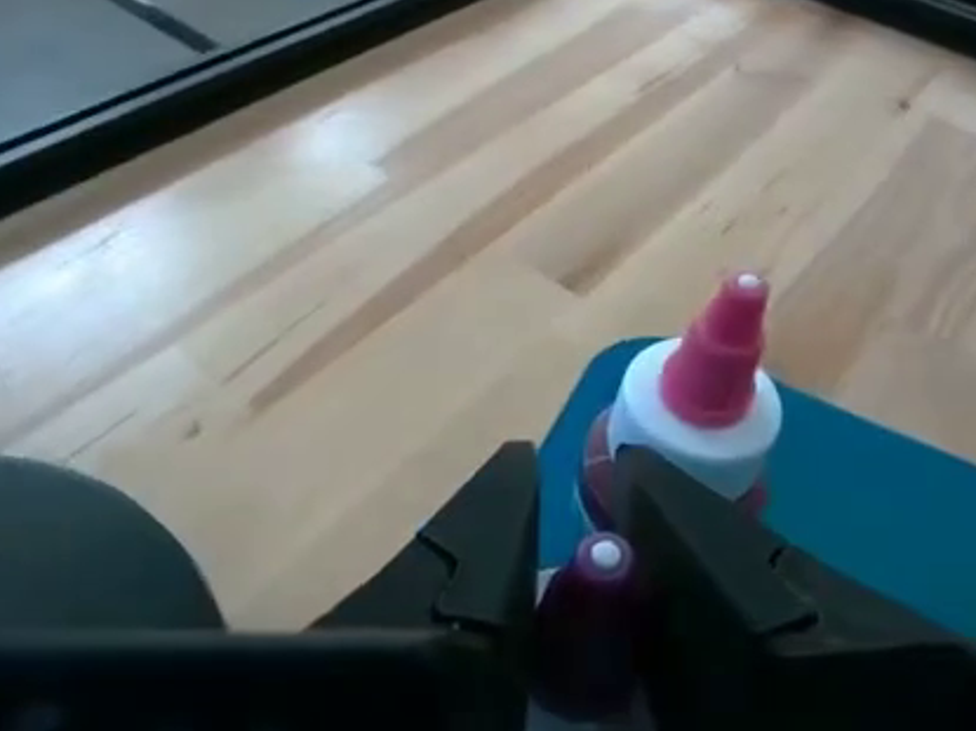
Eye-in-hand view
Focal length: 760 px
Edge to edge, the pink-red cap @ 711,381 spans 0.012 m.
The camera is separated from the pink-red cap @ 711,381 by 0.117 m.
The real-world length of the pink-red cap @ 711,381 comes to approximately 0.023 m.
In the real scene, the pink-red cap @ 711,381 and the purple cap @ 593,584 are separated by 0.043 m, point to point.
